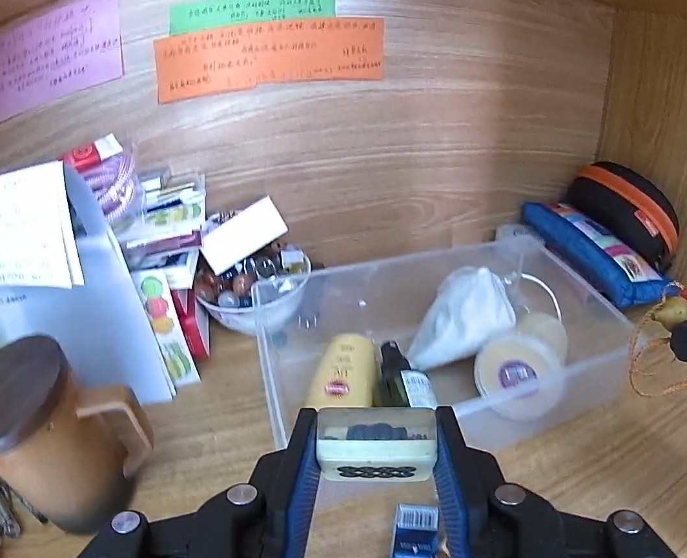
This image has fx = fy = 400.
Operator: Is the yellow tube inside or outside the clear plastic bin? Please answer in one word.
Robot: Inside
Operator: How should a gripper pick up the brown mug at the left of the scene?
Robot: It should grasp the mug firmly by its handle or around its body and keep it upright in case it contains liquid.
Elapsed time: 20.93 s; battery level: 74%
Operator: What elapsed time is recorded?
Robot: The recorded elapsed time is 20.93 seconds.
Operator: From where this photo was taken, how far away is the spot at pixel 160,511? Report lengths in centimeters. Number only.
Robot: 21.3
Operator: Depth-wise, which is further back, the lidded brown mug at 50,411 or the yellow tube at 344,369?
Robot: yellow tube
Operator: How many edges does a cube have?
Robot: A cube has twelve edges.
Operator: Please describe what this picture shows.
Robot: The picture shows a gripper holding a small pale object in front of a wooden shelf or desk with a clear plastic bin of assorted items, a brown mug, a bowl of round objects, papers and cases, and with colored notes on the back panel.
